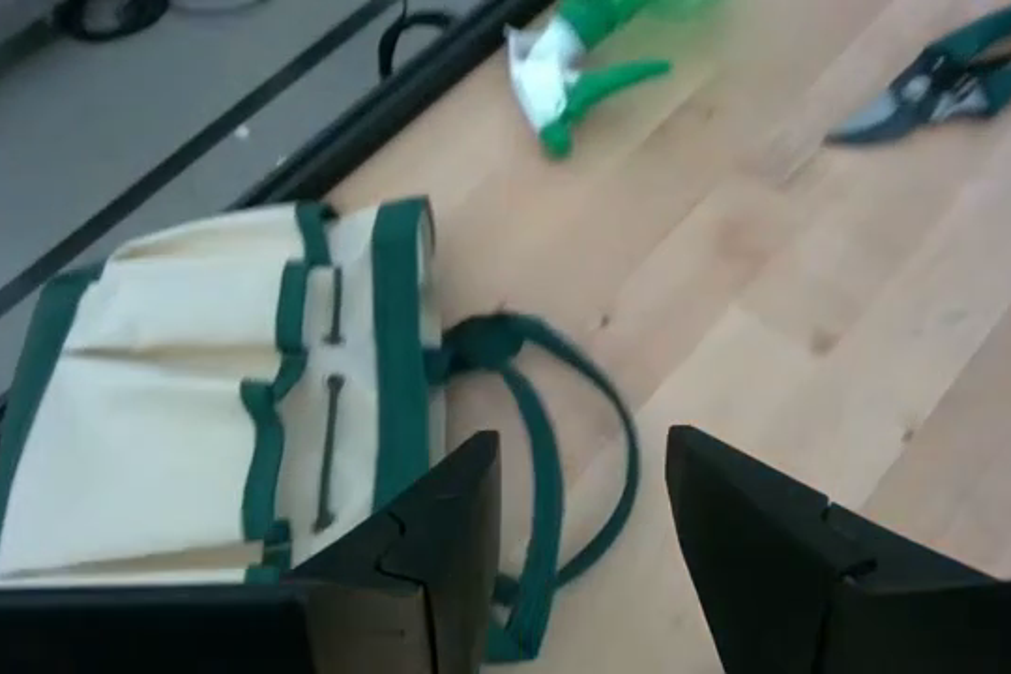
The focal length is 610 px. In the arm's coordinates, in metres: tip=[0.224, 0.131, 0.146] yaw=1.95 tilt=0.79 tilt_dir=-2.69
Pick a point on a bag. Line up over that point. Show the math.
Bag: pixel (238, 362)
Where the gripper would land: (576, 548)
Gap right in the image ≈ -0.119 m
Gap up in the image ≈ 0.057 m
Image right, in the arm's axes = (cos(yaw), sin(yaw)) = (cos(1.95), sin(1.95)) = (-0.370, 0.929)
Image up, in the arm's axes = (-sin(yaw), cos(yaw)) = (-0.929, -0.370)
Move = gap right · image right + gap up · image up = -0.119 · (-0.370, 0.929) + 0.057 · (-0.929, -0.370) = (-0.009, -0.132) m
New position = tip + move = (0.224, 0.131) + (-0.009, -0.132) = (0.215, -0.001) m
Distance to move = √((-0.009)² + (-0.132)²) = 0.132 m
Lined up before moving (within 0.02 m)? 0.132 ≥ 0.02, so no
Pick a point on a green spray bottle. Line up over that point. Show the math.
Green spray bottle: pixel (558, 90)
Where the gripper would land: (576, 548)
Gap right in the image ≈ -0.001 m
Gap up in the image ≈ 0.231 m
Image right, in the arm's axes = (cos(yaw), sin(yaw)) = (cos(1.95), sin(1.95)) = (-0.370, 0.929)
Image up, in the arm's axes = (-sin(yaw), cos(yaw)) = (-0.929, -0.370)
Move = gap right · image right + gap up · image up = -0.001 · (-0.370, 0.929) + 0.231 · (-0.929, -0.370) = (-0.214, -0.086) m
New position = tip + move = (0.224, 0.131) + (-0.214, -0.086) = (0.010, 0.045) m
Distance to move = √((-0.214)² + (-0.086)²) = 0.231 m
Lined up before moving (within 0.02 m)? 0.231 ≥ 0.02, so no
